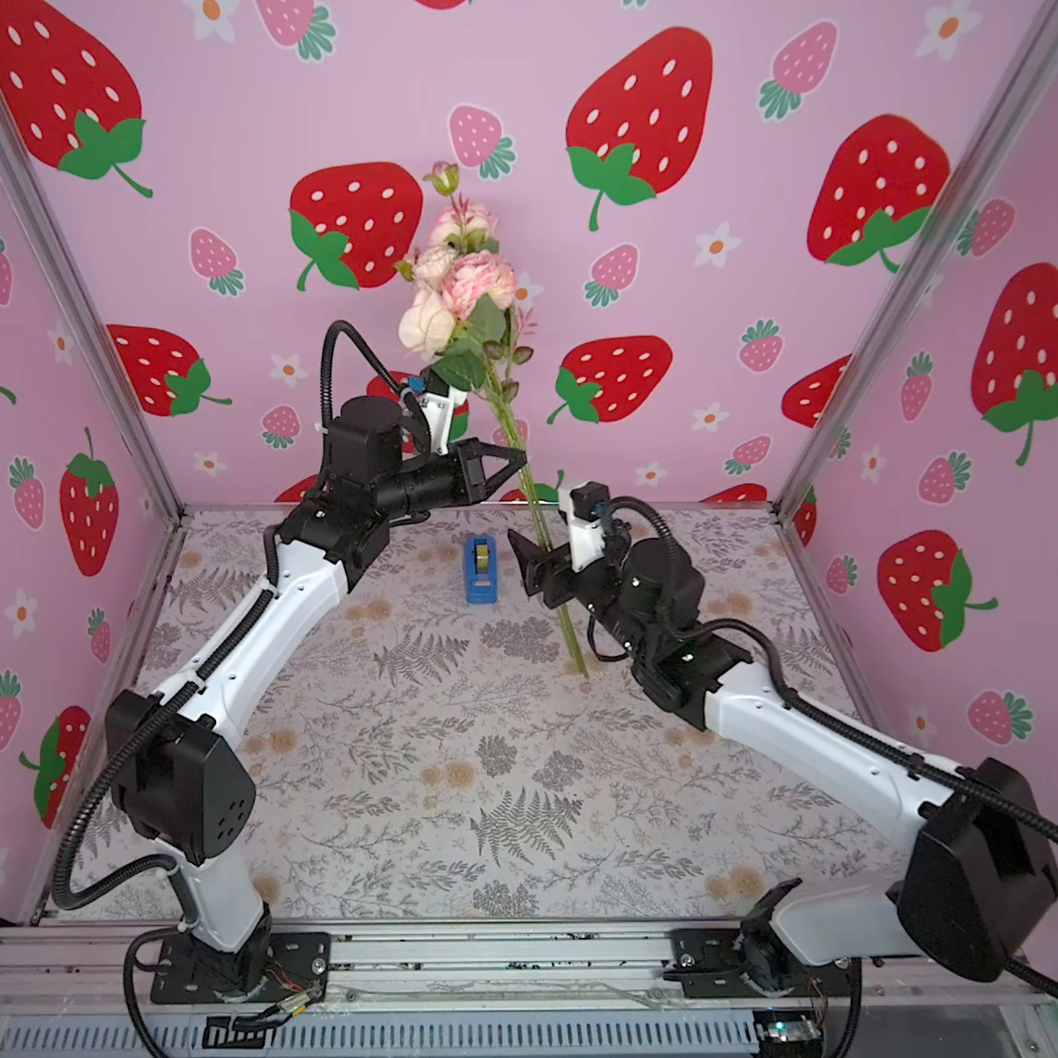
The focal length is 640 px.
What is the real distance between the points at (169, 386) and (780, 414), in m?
1.04
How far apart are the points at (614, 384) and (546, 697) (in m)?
0.53
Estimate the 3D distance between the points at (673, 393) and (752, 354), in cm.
13.1
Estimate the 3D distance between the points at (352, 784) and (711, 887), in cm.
48.4
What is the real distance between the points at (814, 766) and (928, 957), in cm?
14.3
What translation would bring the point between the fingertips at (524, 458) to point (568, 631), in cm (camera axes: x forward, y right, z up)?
8.0, 6.4, -20.0
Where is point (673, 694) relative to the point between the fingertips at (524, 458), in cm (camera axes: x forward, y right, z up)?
-12.4, 12.2, -23.7
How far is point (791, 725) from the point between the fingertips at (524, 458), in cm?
37.0
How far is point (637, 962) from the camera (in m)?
0.77
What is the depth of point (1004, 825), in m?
0.46
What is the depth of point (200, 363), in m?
1.04
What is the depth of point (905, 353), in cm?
95.3
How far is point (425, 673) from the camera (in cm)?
100.4
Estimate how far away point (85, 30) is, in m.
0.72
